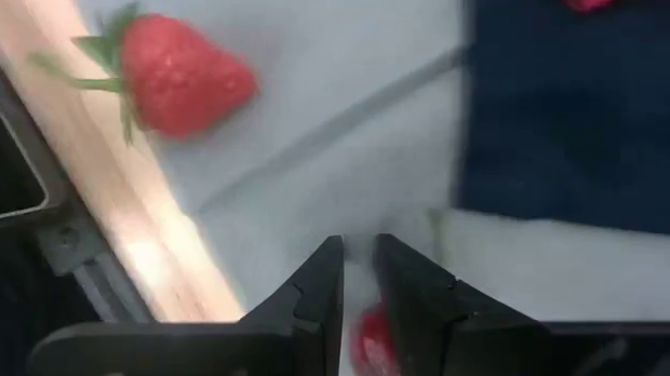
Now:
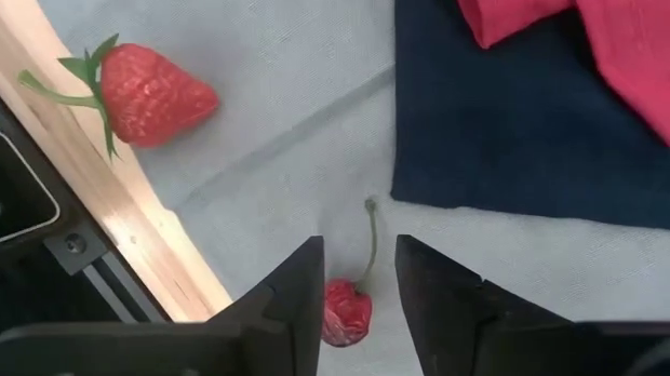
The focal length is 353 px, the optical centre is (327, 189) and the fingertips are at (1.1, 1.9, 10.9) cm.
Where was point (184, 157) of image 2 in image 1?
[210, 151]
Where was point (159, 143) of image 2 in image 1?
[183, 133]
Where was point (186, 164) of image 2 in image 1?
[214, 162]
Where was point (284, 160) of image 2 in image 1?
[328, 156]
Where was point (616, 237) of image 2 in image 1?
out of view
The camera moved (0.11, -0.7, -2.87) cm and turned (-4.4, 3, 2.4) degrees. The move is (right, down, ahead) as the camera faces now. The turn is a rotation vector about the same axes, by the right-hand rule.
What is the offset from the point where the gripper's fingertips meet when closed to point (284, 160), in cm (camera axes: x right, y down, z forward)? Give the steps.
In image 1: (328, 156)
Lens distortion: small
Corrected for the turn = (328, 156) rotated by (4.4, -3, -2.4) degrees = (307, 129)
Parallax in y = 129 - 160 = -31 px
Pixels from centre = 129 - 189 = -60 px
Depth = (focal length * move down - pixels from centre * move ahead) / parallax = (353 * (-0.7) - (-60) * (-2.87)) / (-31) = (-247.1 - 172.2) / (-31) = -419.3 / (-31) = 13.5 cm
Right of the camera = (x - centre x) * depth / focal length = (284 - 327) * 13.5 / 353 = -1.6 cm
Down from the camera = (y - centre y) * depth / focal length = (160 - 189) * 13.5 / 353 = -1.1 cm
From the fingertips = (right, down, depth) - fingertips = (-1.6, -1.1, 13.5) - (1.1, 1.9, 10.9) = (-2.7, -3.0, 2.6) cm
Between the fingers? no
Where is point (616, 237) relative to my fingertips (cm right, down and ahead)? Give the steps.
In image 1: out of view, so can't triangulate
Depth ≈ 11.5 cm
Right of the camera ≈ 9.6 cm
Down from the camera ≈ 1.6 cm
From the fingertips = (right, down, depth) - fingertips = (9.6, 1.6, 11.5) - (1.1, 1.9, 10.9) = (8.5, -0.3, 0.6) cm
Between the fingers? no
